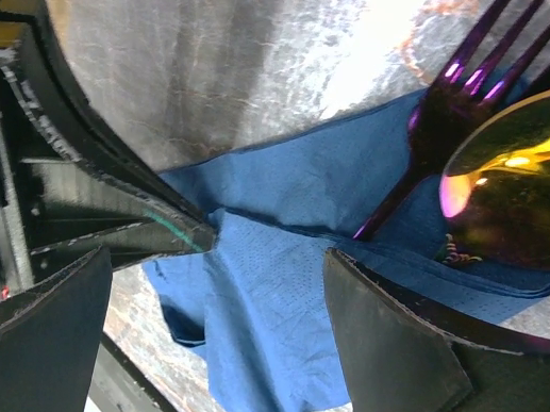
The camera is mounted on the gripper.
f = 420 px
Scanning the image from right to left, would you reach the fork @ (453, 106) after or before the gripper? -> Before.
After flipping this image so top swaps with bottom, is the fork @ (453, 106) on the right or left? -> Right.
